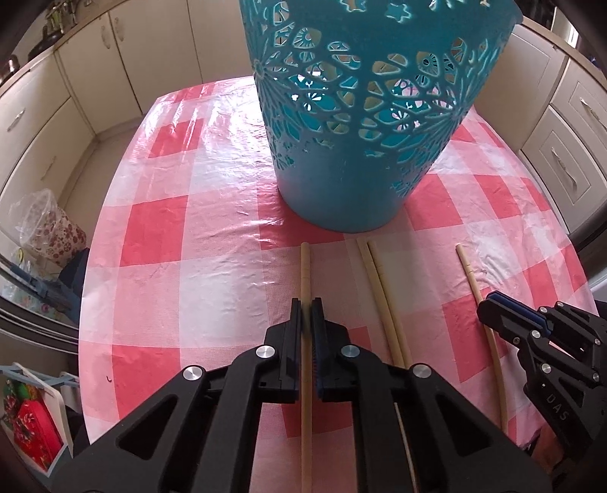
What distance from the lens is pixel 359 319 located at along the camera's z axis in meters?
0.13

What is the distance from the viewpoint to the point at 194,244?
0.15 meters

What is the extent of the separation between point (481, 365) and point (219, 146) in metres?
0.28

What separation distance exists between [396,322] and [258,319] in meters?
0.08

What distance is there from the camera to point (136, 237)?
0.14 metres

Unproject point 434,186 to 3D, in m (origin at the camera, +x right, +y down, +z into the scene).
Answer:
(0.118, -0.054, 0.179)

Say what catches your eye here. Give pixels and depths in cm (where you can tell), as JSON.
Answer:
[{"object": "floral bag", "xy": [49, 231]}, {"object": "blue cut-out basket", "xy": [364, 114], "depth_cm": 7.0}]

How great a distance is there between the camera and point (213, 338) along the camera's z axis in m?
0.12

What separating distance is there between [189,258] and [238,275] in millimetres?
37

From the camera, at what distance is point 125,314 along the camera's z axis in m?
0.12

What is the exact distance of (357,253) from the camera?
0.15 metres

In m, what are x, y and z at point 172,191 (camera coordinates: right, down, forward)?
(-0.105, -0.044, 0.165)

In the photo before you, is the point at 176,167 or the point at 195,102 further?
the point at 195,102

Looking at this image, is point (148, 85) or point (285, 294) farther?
point (148, 85)

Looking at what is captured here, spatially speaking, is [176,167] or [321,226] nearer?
[321,226]

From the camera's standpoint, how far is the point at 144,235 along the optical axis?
146 mm

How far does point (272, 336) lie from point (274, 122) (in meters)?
0.10

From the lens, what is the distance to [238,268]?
140 mm
